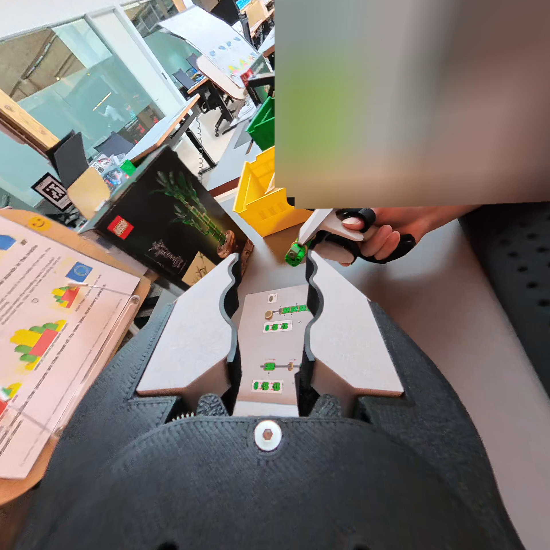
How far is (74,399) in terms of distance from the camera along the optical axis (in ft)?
1.015

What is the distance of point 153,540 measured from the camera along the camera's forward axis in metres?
0.038

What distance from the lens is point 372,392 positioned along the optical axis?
62 mm

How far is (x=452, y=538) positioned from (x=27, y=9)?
21.019 ft

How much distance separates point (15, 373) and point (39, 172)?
14.360ft

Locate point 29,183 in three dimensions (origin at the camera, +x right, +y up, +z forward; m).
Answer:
(-3.307, 1.227, 3.103)

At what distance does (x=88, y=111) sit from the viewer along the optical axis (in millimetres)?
4018

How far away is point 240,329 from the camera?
1.414ft

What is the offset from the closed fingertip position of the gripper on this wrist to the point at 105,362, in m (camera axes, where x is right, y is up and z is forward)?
(-0.251, -0.145, 0.190)

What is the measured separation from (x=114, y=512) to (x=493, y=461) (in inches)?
11.85

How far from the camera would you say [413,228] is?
0.287 metres

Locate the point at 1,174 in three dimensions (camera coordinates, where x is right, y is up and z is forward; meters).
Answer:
(-3.448, 1.267, 2.904)

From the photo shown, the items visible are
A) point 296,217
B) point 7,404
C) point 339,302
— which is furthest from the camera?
point 296,217

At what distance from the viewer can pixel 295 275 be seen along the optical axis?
0.442 meters

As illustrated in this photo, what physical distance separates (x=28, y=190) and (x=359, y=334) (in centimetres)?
465.2

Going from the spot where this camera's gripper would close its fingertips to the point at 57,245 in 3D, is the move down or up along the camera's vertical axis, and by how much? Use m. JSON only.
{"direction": "up", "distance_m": 0.031}

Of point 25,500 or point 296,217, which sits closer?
point 296,217

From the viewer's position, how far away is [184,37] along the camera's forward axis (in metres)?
1.007

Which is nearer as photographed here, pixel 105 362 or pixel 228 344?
pixel 228 344

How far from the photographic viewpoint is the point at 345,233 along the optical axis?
247mm

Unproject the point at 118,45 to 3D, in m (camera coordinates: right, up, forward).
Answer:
(-3.158, 4.624, 4.647)

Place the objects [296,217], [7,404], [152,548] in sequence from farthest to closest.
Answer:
[296,217] → [7,404] → [152,548]

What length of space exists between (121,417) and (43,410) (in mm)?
377

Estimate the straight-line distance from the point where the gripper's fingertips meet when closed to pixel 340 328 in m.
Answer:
0.082

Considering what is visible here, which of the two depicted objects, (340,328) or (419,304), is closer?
(340,328)

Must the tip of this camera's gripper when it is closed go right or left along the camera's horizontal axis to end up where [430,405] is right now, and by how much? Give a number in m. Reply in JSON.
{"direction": "right", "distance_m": 0.040}

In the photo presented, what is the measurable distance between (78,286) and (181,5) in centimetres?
687.7
